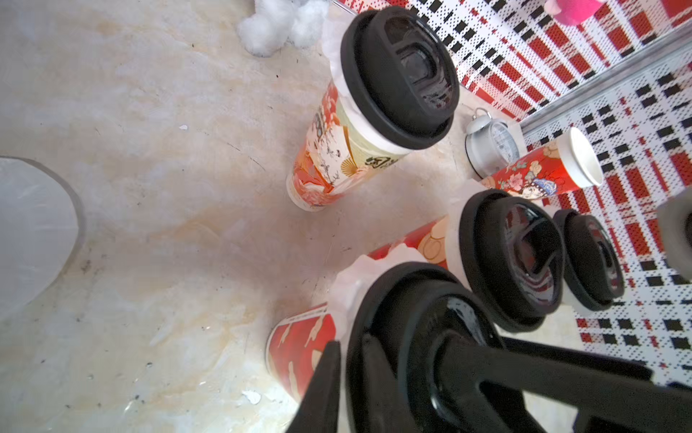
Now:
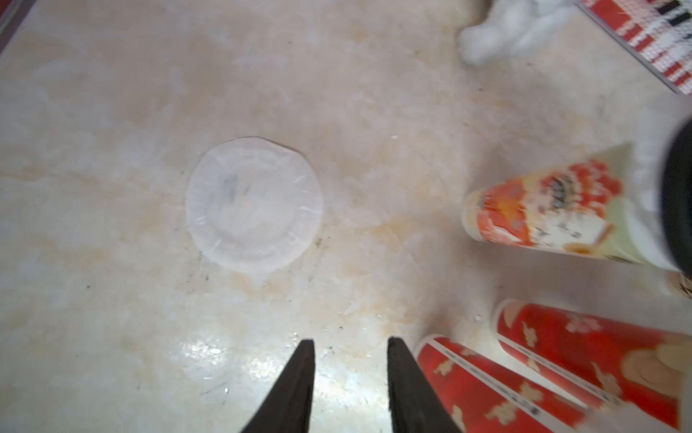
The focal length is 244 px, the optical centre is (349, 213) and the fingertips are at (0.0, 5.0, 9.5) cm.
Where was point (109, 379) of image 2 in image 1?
out of view
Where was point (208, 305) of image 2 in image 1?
out of view
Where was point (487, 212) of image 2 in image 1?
[296, 174]
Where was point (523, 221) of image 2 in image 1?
[313, 165]
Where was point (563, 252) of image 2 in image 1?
[351, 180]
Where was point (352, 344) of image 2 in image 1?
[173, 379]
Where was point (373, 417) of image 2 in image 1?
out of view
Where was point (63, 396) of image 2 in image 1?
out of view
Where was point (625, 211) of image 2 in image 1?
[344, 108]
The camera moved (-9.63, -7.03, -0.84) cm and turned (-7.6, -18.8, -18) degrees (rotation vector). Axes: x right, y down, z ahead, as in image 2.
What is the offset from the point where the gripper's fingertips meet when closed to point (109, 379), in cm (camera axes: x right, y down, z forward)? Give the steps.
In image 1: out of view, so can't triangulate
Depth ≈ 19.4 cm
Right of the camera ≈ -19.2 cm
Down from the camera ≈ 12.4 cm
Offset = (right, down, depth) - fingertips = (-19.2, 12.4, 19.4) - (0.0, 5.0, 9.5) = (-19.2, 7.4, 9.9) cm
Is that point where the fingertips would close? no
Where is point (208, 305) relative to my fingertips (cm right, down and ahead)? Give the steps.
In image 1: out of view, so can't triangulate
Depth ≈ 21.6 cm
Right of the camera ≈ -12.6 cm
Down from the camera ≈ 7.6 cm
Offset = (right, down, depth) - fingertips = (-12.6, 7.6, 21.6) - (0.0, 5.0, 9.5) = (-12.6, 2.6, 12.1) cm
Is that point where the fingertips would close? no
